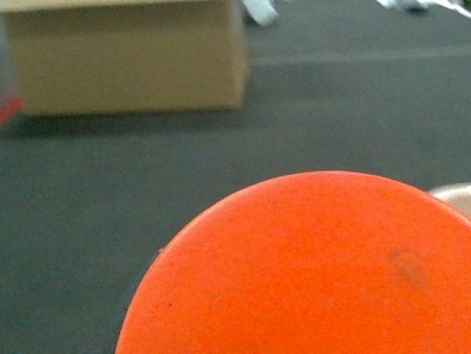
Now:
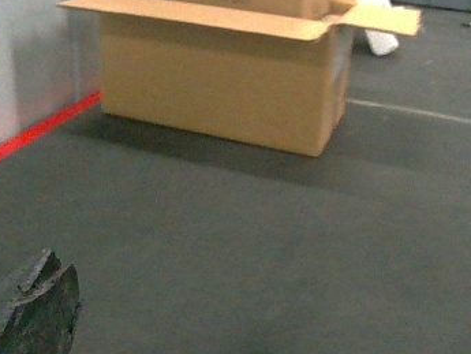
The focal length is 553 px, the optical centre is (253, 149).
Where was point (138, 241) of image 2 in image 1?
[107, 200]
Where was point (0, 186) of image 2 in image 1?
out of view
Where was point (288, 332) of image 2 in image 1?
hidden
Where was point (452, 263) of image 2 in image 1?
[376, 153]
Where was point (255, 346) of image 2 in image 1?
hidden
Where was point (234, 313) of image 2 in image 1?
hidden
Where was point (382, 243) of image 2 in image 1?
[317, 154]
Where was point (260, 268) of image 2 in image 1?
[223, 193]
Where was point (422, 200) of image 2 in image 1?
[337, 118]
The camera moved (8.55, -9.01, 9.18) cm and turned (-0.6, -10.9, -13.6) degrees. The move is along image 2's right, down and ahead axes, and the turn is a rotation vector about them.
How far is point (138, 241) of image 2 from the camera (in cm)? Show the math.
In image 1: (107, 200)
Lens distortion: small
Corrected for the turn = (107, 200) rotated by (0.6, 10.9, 13.6) degrees = (208, 170)
Parallax in y = 170 − 241 = -71 px
Pixels from centre = 170 − 149 = 21 px
Depth = (focal length × move down − pixels from centre × move ahead) / parallax = (553 × (-9.01) − 21 × 9.18) / (-71) = (-4982.53 − 192.78) / (-71) = -5175.31 / (-71) = 72.9 cm
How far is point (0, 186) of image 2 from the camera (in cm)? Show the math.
In image 1: out of view, so can't triangulate
Depth by eye ≈ 84.6 cm
